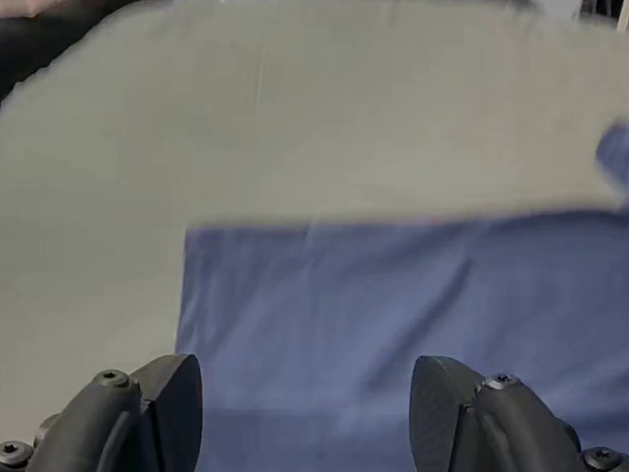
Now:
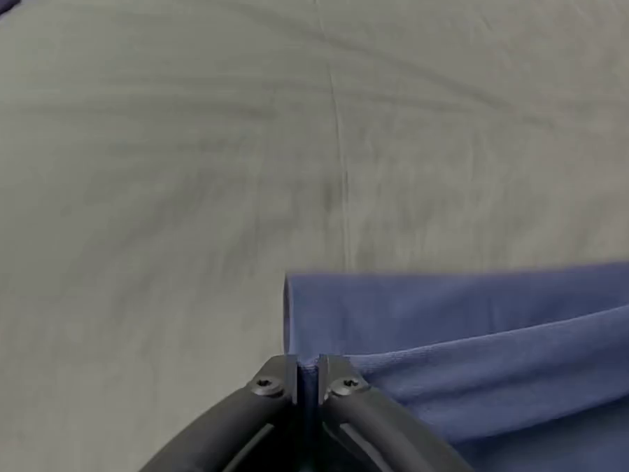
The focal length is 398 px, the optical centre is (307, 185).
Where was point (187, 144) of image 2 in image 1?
[121, 259]
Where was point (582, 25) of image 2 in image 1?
[543, 90]
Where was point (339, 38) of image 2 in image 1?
[275, 144]
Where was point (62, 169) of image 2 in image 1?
[20, 279]
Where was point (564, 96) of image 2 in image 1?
[509, 177]
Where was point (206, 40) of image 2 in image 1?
[152, 153]
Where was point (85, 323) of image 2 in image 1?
[28, 412]
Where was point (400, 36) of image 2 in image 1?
[337, 135]
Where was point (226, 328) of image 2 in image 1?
hidden
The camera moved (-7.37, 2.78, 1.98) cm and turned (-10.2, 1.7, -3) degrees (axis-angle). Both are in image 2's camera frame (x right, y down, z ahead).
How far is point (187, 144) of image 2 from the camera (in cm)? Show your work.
Same point in image 1: (121, 259)
Lens distortion: too large to triangulate
Depth by eye ≈ 27.4 cm
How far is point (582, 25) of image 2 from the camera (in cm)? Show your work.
Same point in image 1: (543, 90)
Lens distortion: too large to triangulate
Depth by eye ≈ 50.4 cm
